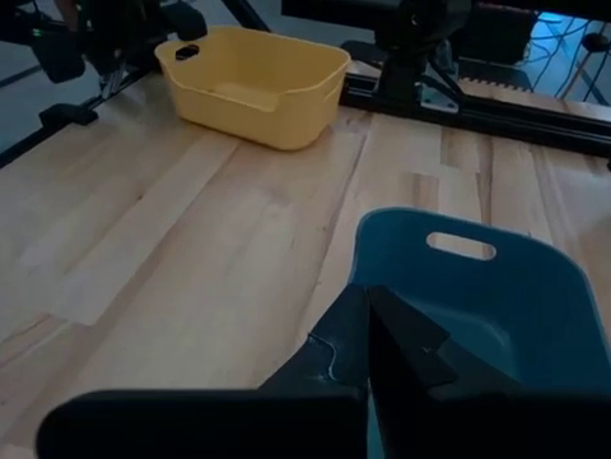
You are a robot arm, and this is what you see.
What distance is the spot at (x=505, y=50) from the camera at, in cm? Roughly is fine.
Looks like 282 cm.

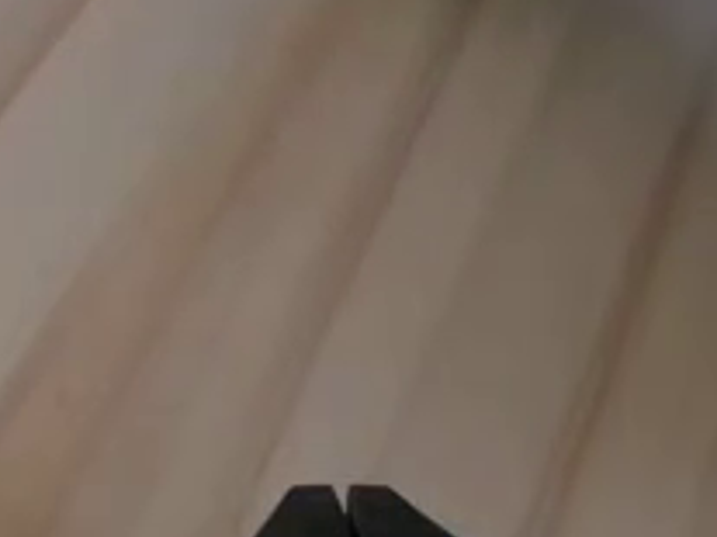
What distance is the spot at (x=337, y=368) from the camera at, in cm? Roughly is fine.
Looks like 14 cm.

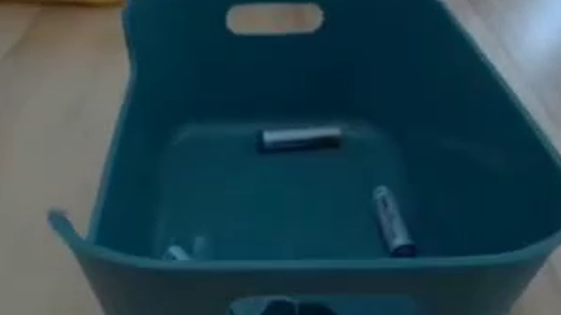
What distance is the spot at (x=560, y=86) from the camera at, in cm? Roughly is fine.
Looks like 40 cm.

